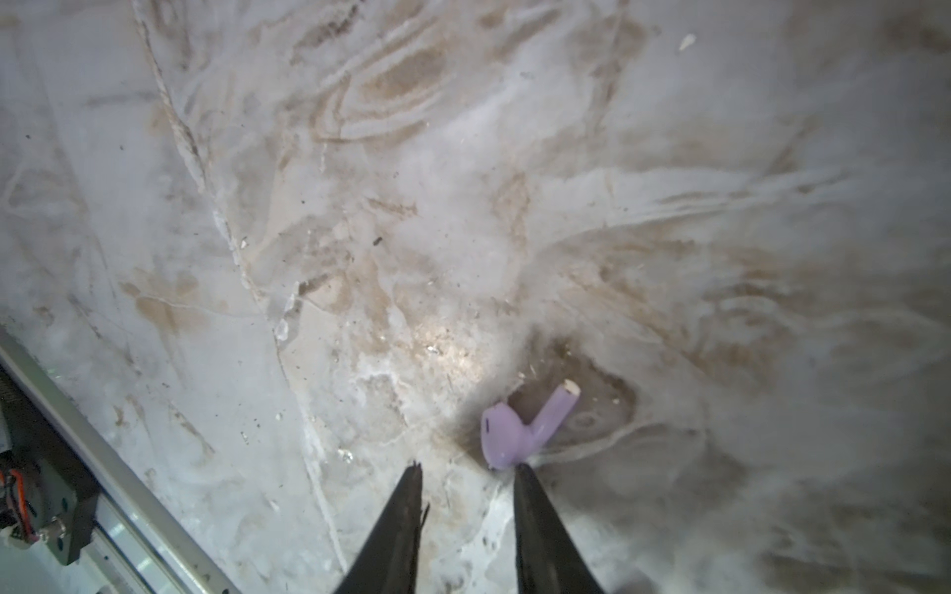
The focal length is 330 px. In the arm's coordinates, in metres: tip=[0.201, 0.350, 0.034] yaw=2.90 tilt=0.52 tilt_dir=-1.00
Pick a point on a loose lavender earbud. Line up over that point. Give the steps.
Loose lavender earbud: at (506, 436)
Spot straight below the gripper: (483, 454)
Error right in the image ≈ 0.009 m
Error up in the image ≈ 0.010 m
Image right, in the arm's axes = (cos(yaw), sin(yaw)) = (cos(2.90), sin(2.90)) = (-0.971, 0.239)
Image up, in the arm's axes = (-sin(yaw), cos(yaw)) = (-0.239, -0.971)
Move = error right × image right + error up × image up = 0.009 × (-0.971, 0.239) + 0.010 × (-0.239, -0.971) = (-0.011, -0.008) m
Goal = tip + move = (0.201, 0.350) + (-0.011, -0.008) = (0.190, 0.342) m
Length of the move = √((-0.011)² + (-0.008)²) = 0.014 m
Lined up before the move (within 0.02 m)? 0.014 < 0.02, so yes
